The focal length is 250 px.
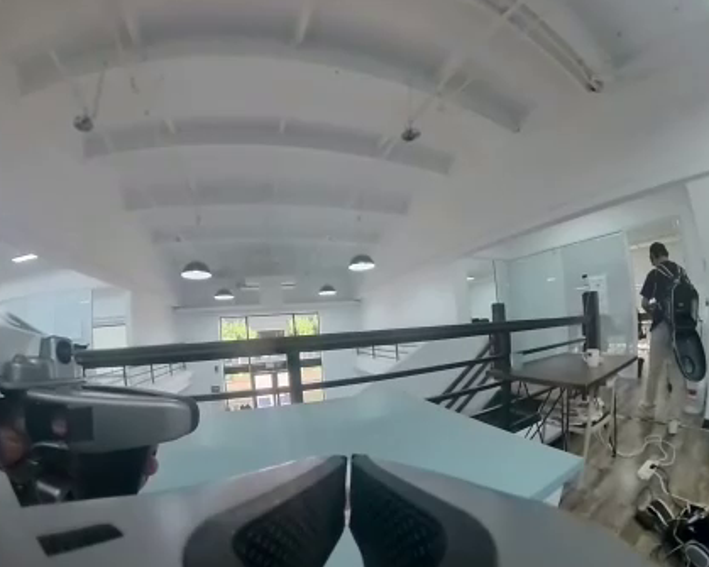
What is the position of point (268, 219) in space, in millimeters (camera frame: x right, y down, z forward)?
(-1763, -1358, 5176)

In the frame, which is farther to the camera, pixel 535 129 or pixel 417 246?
pixel 417 246

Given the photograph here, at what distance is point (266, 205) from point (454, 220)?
3364mm

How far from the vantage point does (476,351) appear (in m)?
3.210

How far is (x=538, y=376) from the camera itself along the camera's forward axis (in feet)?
3.473

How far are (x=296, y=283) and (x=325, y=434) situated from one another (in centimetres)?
612.5

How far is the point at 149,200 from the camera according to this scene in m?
3.889

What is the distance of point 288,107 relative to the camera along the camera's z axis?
3.032 m

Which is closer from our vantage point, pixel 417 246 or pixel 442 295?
pixel 442 295

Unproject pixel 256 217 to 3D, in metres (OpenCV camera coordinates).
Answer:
(-1.969, -1.376, 5.042)

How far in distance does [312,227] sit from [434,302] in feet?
9.987

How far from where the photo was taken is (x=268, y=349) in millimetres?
1044

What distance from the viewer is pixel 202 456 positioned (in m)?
0.480

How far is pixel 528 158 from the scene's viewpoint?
9.187 ft

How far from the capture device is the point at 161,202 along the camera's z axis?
4.052m

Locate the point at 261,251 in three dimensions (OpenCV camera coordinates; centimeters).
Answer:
(-225.7, -82.4, 610.6)

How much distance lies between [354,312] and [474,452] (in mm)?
6532

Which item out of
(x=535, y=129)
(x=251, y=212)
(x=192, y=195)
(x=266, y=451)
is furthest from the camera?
(x=251, y=212)

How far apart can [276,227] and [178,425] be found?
18.787 feet

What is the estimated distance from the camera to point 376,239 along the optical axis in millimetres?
6594

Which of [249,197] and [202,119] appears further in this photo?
[249,197]

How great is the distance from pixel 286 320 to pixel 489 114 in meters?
5.855

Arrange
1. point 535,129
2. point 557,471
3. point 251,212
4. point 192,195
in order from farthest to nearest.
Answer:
1. point 251,212
2. point 192,195
3. point 535,129
4. point 557,471
